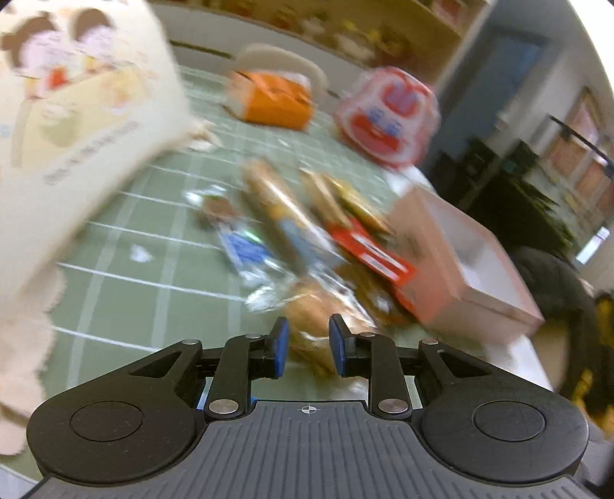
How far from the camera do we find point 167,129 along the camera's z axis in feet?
0.86

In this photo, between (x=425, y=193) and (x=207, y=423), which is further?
(x=425, y=193)

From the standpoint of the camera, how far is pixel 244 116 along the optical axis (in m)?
0.43

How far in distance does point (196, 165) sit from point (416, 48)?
65.06 inches

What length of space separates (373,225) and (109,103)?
28.0 cm

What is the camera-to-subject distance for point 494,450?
0.04 m

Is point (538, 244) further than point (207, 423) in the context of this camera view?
Yes

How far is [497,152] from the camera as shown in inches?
74.43

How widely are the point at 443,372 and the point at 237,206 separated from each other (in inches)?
9.70

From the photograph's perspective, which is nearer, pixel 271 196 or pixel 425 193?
pixel 271 196

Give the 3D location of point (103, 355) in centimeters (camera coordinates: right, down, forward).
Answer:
(-11.8, 5.9, 12.7)

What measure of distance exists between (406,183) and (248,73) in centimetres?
38.5

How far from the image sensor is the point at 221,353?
91 mm

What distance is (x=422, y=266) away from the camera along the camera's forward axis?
30.3 cm

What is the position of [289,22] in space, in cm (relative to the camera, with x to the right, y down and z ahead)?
(-9.6, -118.8, 112.4)

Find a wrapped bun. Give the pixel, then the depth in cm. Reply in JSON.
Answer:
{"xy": [315, 319], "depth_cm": 14.9}

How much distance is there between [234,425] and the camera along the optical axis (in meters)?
0.05

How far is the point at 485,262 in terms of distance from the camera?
1.396 feet
